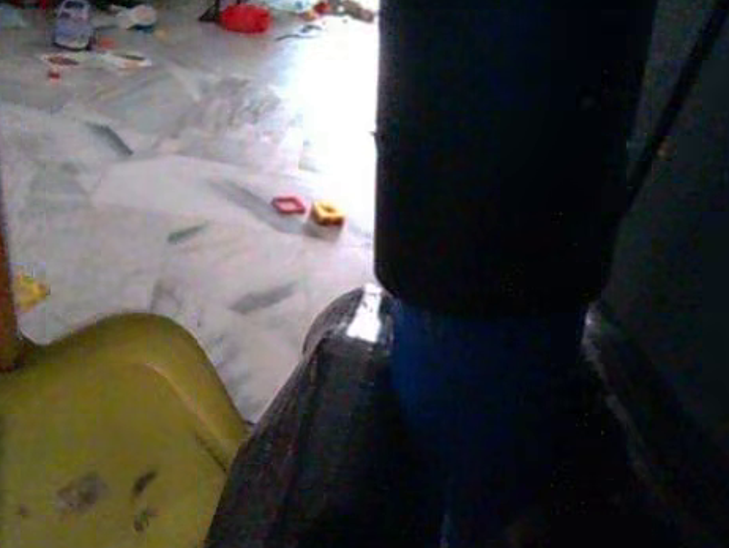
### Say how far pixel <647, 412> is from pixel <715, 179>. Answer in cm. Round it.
About 40 cm.

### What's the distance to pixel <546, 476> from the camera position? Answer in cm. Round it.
About 7 cm.

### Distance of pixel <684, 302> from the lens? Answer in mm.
About 441 mm.

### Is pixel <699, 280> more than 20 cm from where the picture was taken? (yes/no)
Yes.

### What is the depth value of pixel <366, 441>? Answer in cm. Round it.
About 6 cm.

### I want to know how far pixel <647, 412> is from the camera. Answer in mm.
About 62 mm.

